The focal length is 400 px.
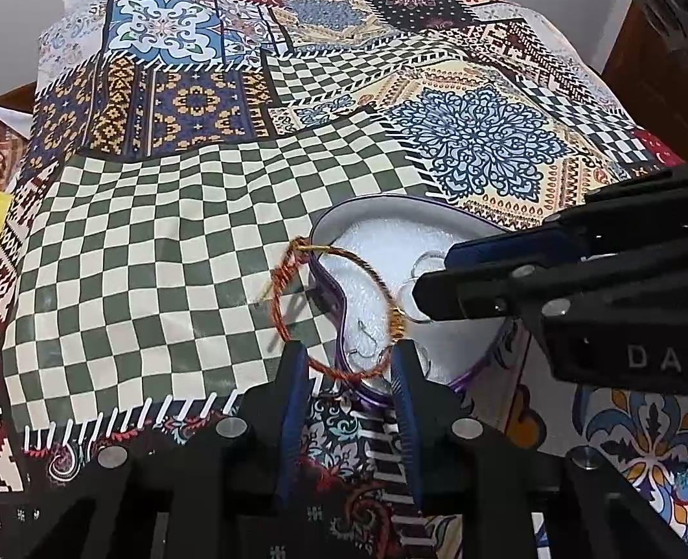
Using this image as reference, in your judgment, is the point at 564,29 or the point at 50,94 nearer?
the point at 50,94

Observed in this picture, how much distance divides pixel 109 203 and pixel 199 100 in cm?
14.7

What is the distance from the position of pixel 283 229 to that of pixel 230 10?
37.5 centimetres

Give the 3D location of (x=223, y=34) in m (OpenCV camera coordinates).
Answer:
(-0.130, -0.258, 0.352)

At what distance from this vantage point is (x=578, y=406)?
0.137 metres

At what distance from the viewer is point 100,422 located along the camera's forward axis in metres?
0.153

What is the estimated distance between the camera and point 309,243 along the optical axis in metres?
0.181

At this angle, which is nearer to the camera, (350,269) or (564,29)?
(350,269)

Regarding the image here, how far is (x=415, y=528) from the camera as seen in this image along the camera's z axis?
0.135 meters

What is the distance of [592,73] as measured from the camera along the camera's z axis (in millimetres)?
474

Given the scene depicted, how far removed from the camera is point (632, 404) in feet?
0.430

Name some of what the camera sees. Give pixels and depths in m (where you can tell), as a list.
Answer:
- wooden door [649,50]: 1.253 m
- heart-shaped tin [471,225]: 0.182 m
- red-and-gold cord bracelet [279,282]

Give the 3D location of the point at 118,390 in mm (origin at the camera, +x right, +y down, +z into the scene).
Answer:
(-106, 54, 162)

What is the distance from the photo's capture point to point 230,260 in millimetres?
201

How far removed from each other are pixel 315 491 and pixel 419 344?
0.243 feet

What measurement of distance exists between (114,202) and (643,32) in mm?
2216

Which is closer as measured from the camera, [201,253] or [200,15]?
[201,253]

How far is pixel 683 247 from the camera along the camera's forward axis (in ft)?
0.213
